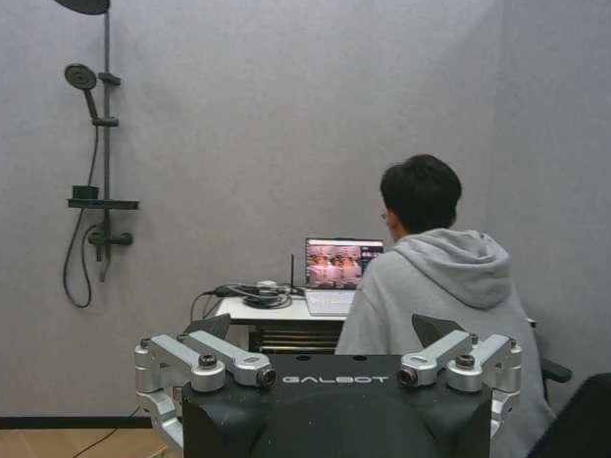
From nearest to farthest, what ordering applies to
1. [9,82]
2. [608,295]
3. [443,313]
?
1. [443,313]
2. [608,295]
3. [9,82]

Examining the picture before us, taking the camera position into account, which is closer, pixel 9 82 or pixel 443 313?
pixel 443 313

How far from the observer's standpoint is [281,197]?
72.70 inches

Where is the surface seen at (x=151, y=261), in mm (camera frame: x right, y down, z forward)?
(-734, 155, 1826)

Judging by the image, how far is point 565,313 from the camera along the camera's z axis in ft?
4.51

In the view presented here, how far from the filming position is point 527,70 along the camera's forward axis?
1652 mm

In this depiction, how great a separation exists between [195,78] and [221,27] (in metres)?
0.26

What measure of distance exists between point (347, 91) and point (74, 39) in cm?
125.9

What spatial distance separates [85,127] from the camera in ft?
5.75

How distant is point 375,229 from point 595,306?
92.1 cm

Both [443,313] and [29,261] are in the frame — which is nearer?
[443,313]

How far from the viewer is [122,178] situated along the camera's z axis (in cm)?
178.4

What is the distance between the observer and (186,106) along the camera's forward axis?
177.8cm

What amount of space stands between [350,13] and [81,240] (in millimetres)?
1648

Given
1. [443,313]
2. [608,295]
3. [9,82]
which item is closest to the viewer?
[443,313]

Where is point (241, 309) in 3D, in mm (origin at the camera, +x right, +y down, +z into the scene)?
(-240, 303, 1444)

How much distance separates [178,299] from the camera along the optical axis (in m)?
1.85

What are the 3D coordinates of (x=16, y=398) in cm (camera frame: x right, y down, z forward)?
(-140.0, 82.2, 183.2)

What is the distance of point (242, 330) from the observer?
1619mm

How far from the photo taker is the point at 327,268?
166.3 centimetres

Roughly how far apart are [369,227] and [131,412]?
58.43 inches

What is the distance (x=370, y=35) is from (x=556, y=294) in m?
1.37

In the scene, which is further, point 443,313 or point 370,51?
point 370,51
